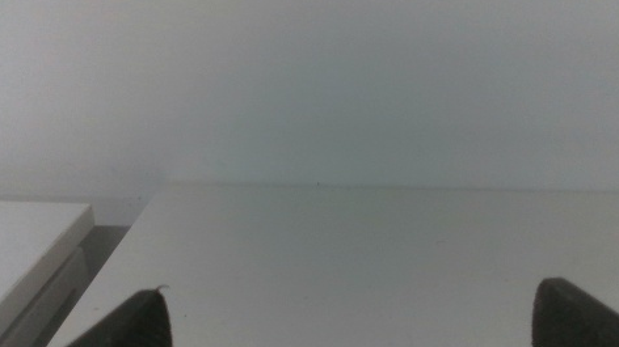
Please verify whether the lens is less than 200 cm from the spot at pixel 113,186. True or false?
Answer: true
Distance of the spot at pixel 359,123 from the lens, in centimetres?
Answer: ~61.9 cm
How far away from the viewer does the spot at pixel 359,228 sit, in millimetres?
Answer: ~564 mm
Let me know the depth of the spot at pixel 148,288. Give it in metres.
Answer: ~0.478 m
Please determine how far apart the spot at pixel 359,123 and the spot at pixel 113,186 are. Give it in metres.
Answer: ~0.283 m
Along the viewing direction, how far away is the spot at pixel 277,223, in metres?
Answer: ~0.574 m
